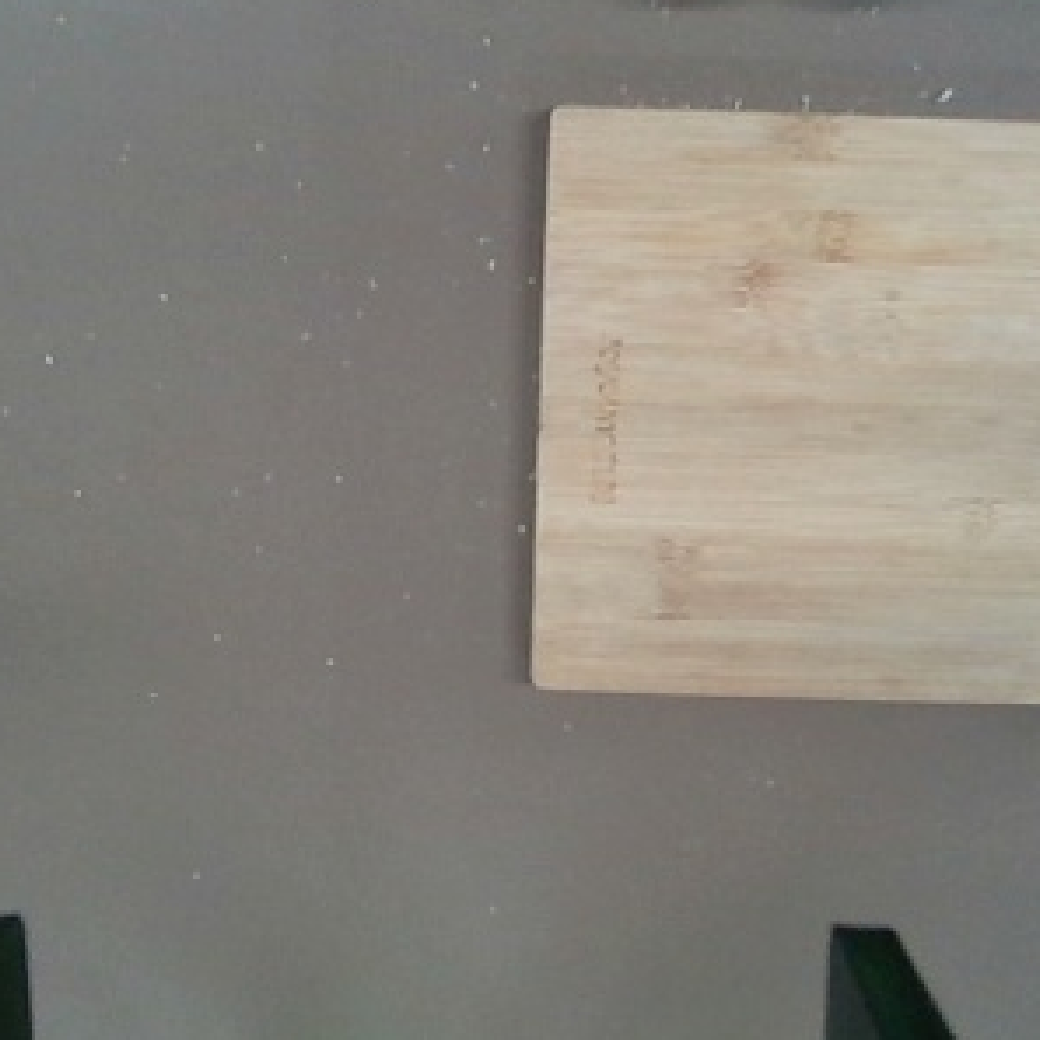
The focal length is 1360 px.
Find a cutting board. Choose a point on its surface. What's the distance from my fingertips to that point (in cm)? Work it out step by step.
Where the fingertips would meet: at (441, 957), depth ≈ 16.4 cm
Cutting board: at (943, 407), depth ≈ 53.2 cm
Ahead = object depth - fingertip depth = 53.2 - 16.4 = 36.8 cm
Right of the fingertips ≈ 17.3 cm
Down from the fingertips ≈ -8.2 cm
Total distance = √(ahead² + right² + down²) = √(36.8² + 17.3² + (-8.2)²) = 41.5 cm
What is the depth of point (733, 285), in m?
0.519
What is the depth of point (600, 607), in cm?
56.0
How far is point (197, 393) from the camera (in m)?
0.550
